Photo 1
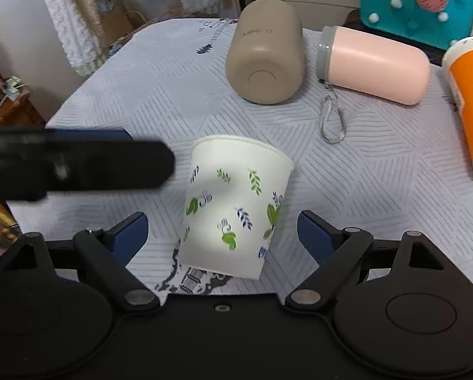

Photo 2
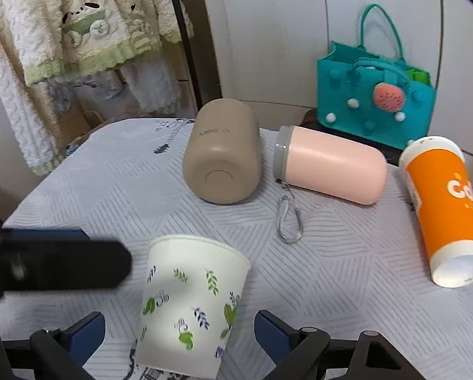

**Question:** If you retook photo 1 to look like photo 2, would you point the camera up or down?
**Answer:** Up.

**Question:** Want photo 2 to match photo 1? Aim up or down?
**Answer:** Down.

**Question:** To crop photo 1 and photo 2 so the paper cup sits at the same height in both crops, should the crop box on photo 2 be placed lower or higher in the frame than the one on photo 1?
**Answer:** Lower.

